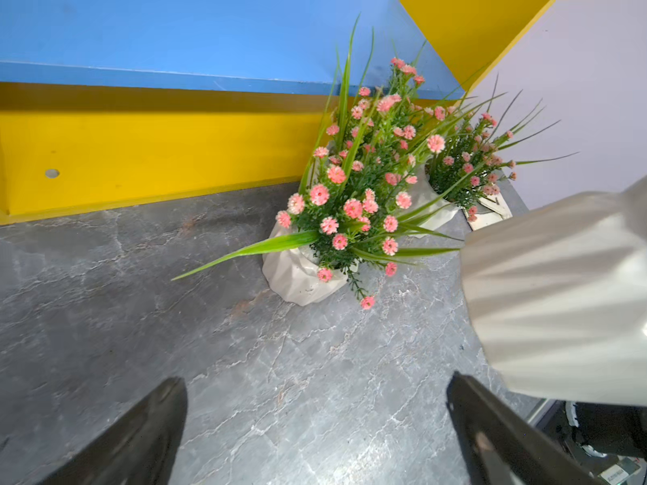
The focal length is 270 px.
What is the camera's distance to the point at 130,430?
0.225 feet

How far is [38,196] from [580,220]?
38.1 centimetres

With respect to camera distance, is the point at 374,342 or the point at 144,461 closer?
the point at 144,461

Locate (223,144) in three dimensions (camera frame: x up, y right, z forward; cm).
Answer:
(11.6, -12.7, 33.8)

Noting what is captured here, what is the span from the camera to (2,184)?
217 mm

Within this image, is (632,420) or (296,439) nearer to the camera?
(296,439)

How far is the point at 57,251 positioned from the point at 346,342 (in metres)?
0.287

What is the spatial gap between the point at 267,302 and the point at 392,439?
0.603ft

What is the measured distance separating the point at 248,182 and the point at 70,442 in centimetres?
26.4

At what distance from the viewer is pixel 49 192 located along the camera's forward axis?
236 millimetres

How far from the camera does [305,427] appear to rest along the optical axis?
0.255m

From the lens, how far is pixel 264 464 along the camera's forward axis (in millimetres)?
231

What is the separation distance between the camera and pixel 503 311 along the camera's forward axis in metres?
0.135

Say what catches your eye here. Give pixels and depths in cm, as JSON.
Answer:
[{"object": "white pot", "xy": [577, 293], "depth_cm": 11.3}]

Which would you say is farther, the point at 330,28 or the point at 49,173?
the point at 330,28

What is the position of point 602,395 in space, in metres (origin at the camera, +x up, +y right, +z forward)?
(-0.061, 0.118, 0.121)

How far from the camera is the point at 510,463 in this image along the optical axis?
0.070 metres

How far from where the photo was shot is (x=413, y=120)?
0.233 metres
